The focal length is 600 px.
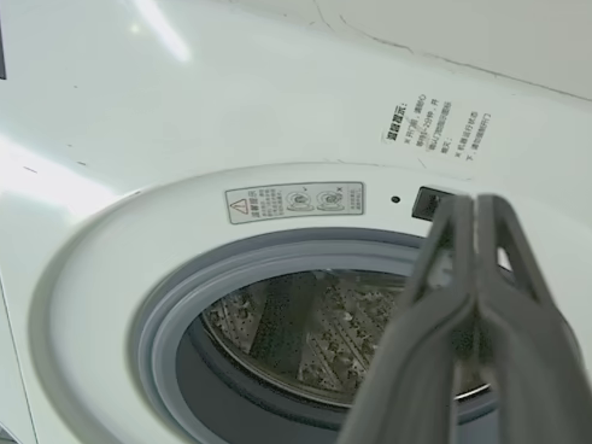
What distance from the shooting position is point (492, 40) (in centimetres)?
29.7

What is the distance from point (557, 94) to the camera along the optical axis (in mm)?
269

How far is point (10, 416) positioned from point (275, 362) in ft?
0.770

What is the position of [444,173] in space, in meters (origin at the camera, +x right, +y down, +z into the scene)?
(0.077, -0.026, 0.310)

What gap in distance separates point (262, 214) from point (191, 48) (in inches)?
4.66

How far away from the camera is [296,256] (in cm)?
40.0

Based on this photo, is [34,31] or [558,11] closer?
[34,31]

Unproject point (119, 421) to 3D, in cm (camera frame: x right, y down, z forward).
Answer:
(-14.2, 16.7, 57.2)

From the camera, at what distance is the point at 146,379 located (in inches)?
20.31

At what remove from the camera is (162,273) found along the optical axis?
43.2cm

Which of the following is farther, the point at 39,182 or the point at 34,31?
the point at 39,182

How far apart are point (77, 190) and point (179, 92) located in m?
0.095

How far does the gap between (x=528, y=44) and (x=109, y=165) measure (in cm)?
23.5

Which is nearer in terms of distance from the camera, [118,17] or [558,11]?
[118,17]

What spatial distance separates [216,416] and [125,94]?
0.349 meters

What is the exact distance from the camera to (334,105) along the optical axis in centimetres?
29.7

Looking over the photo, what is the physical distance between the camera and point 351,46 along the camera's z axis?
0.903ft

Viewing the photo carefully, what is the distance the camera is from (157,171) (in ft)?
1.147

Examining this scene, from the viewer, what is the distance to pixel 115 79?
1.036ft

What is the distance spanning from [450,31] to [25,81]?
20.9cm

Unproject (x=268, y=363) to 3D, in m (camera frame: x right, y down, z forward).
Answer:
(-0.026, 0.148, 0.671)
